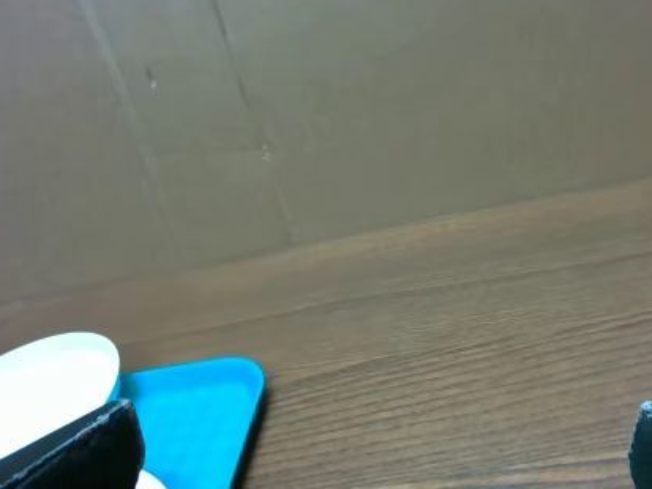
The z-distance from the camera to pixel (277, 475) is 0.33 m.
The cardboard wall at (355, 87) appears at a camera distance of 0.58 m.
Measured from the camera, the closer of pixel (577, 68) and pixel (269, 201) is pixel (577, 68).
Of pixel (540, 322) and pixel (273, 136), the more remote from the camera is pixel (273, 136).
From the viewpoint of this photo, pixel (466, 48) is 0.54 m away.
The camera is separated from pixel (35, 352) by 0.51 m.
